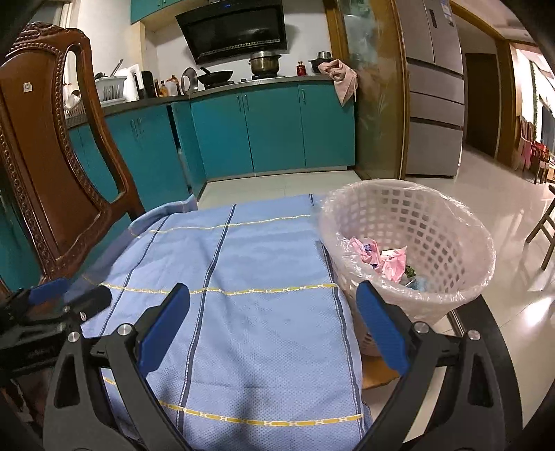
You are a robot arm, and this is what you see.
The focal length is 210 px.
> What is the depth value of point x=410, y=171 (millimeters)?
1484
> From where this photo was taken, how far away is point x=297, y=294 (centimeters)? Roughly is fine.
24
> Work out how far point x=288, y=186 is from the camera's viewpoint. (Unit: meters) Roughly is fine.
1.54
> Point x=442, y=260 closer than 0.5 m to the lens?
Yes
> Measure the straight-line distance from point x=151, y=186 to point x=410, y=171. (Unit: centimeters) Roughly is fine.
187
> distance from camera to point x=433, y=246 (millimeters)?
333
